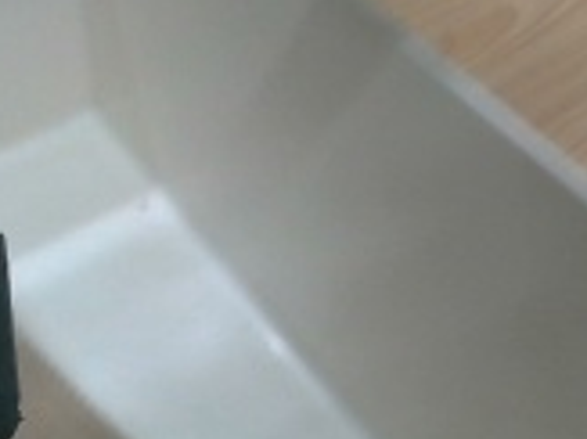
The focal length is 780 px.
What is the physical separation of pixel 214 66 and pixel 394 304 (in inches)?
3.52

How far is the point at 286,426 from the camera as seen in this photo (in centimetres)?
25.1

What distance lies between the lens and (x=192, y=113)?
0.855 ft

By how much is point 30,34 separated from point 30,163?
0.053 m

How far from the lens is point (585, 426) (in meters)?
0.176

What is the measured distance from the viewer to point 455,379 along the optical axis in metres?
0.206

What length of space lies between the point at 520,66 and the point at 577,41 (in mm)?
40

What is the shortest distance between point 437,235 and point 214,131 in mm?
94

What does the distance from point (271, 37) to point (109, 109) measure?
0.410ft

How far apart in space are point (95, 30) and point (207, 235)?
3.45 inches

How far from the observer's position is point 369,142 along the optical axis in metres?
0.196

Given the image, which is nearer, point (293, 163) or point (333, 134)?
point (333, 134)

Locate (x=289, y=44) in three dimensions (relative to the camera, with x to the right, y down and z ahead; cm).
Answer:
(-0.1, -4.5, 20.5)

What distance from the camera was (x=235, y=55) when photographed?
0.747ft

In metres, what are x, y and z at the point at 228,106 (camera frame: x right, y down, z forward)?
(-0.020, -0.035, 0.242)

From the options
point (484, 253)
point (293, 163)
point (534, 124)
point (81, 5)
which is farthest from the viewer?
point (534, 124)

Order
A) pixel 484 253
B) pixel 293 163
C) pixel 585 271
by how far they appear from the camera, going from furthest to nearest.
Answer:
pixel 293 163, pixel 484 253, pixel 585 271

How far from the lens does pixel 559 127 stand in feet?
1.181

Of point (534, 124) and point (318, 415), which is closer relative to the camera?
point (318, 415)

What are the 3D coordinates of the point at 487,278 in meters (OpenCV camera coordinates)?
(0.045, 0.014, 0.182)

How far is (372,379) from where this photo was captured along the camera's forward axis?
0.238m

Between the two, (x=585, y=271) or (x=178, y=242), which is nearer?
(x=585, y=271)

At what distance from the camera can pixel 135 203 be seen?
30.4 cm
